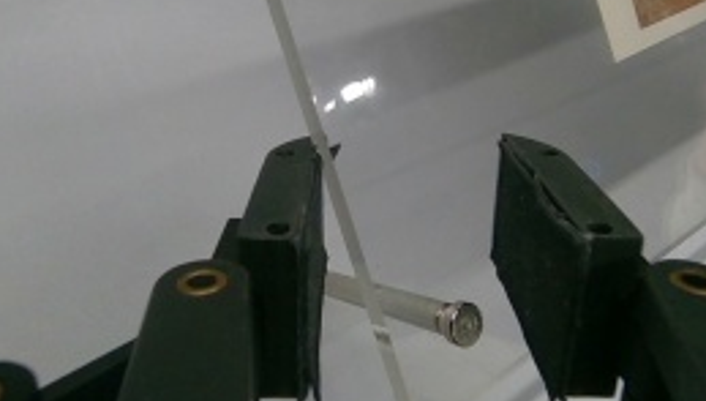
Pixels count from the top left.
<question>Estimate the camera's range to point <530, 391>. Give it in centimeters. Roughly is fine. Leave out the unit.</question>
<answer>16</answer>
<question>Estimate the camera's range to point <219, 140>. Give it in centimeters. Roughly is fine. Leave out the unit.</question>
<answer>18</answer>
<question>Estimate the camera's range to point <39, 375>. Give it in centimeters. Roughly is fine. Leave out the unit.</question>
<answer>14</answer>
